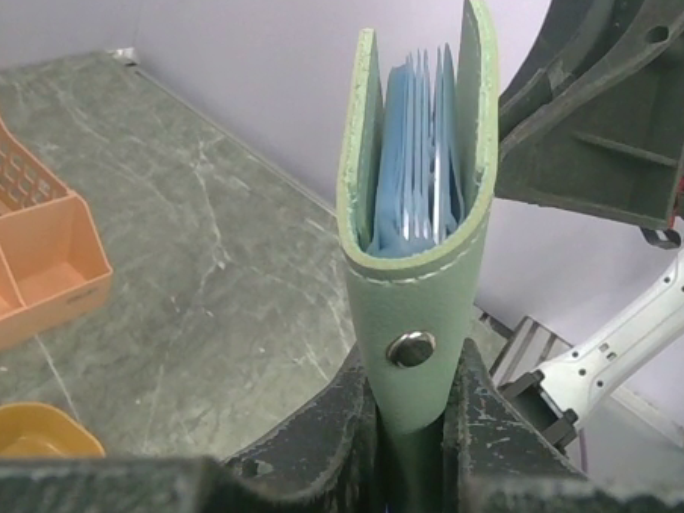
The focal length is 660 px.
the spot at pixel (341, 324) depth estimate = 76.4 cm
front-most of the spot at pixel (412, 256), the spot at pixel (303, 112) = The spot at pixel (412, 256)
the spot at pixel (18, 404) distance to camera = 53.0 cm
closer to viewer the spot at pixel (12, 185) vs the spot at pixel (93, 398) = The spot at pixel (93, 398)
